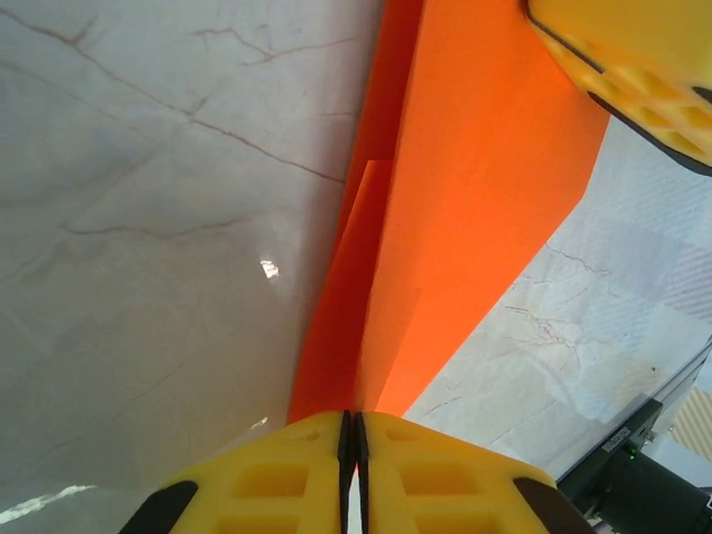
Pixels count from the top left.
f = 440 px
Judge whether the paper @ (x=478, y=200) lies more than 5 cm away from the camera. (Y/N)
Y
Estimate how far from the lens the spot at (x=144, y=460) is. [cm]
7.7 cm
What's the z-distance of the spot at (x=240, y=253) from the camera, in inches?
2.9 in
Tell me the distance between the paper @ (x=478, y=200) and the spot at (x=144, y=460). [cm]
9.0 cm
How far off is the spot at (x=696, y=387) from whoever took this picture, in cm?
56.7 cm
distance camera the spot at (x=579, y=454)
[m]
0.304 m
